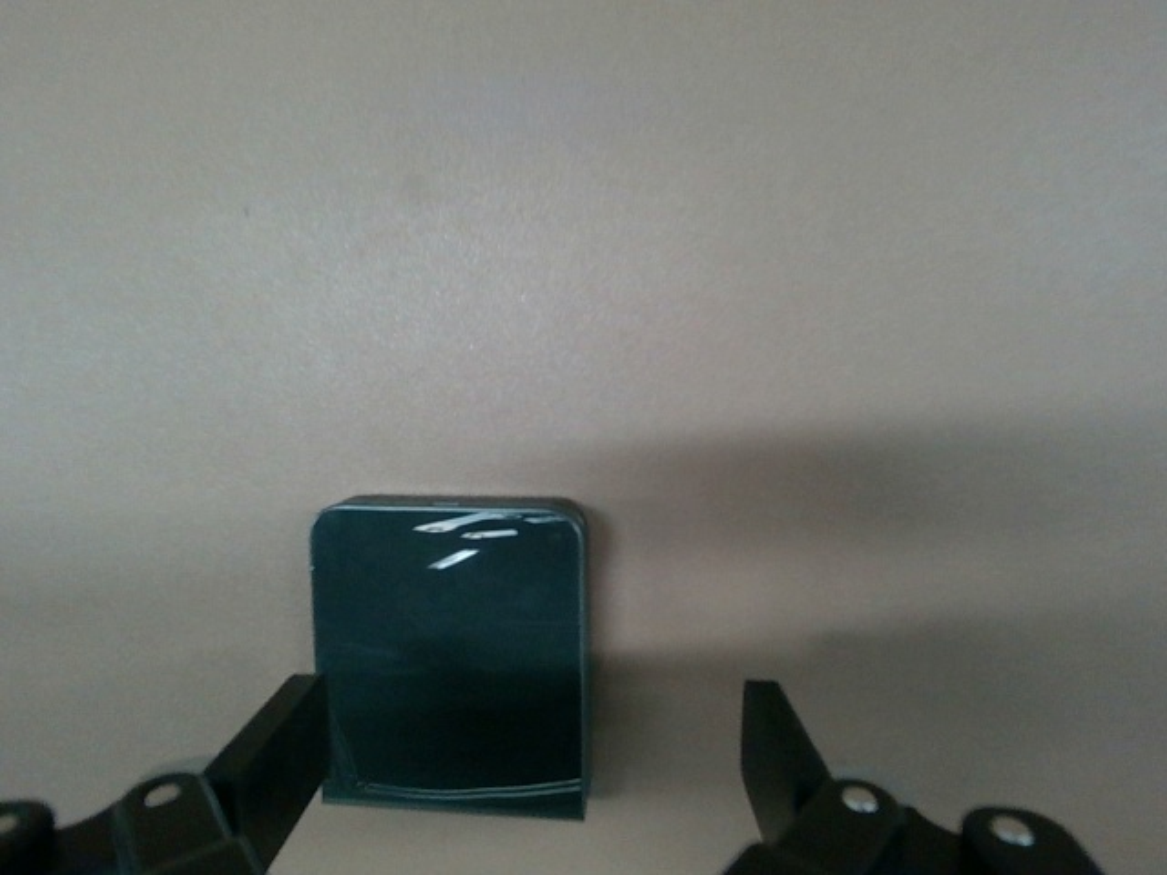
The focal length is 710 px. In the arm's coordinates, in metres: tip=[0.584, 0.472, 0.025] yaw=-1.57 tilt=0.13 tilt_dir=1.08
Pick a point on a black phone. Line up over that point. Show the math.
Black phone: at (458, 658)
Going straight down, the gripper lands at: (553, 669)
Error right in the picture ≈ -0.025 m
Error up in the picture ≈ 0.002 m
Picture right, in the arm's axes = (cos(yaw), sin(yaw)) = (cos(-1.57), sin(-1.57)) = (0.001, -1.000)
Picture up, in the arm's axes = (-sin(yaw), cos(yaw)) = (1.000, 0.001)
Move = error right × picture right + error up × picture up = -0.025 × (0.001, -1.000) + 0.002 × (1.000, 0.001) = (0.002, 0.025) m
Goal = tip + move = (0.584, 0.472) + (0.002, 0.025) = (0.586, 0.497) m
Length of the move = √(0.002² + 0.025²) = 0.025 m
Already lined up (within 0.02 m)? 0.025 ≥ 0.02, so no
